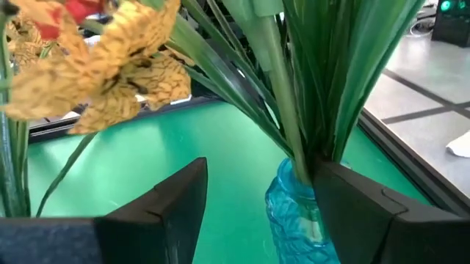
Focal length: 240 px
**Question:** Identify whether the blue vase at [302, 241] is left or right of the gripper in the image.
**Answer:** Right.

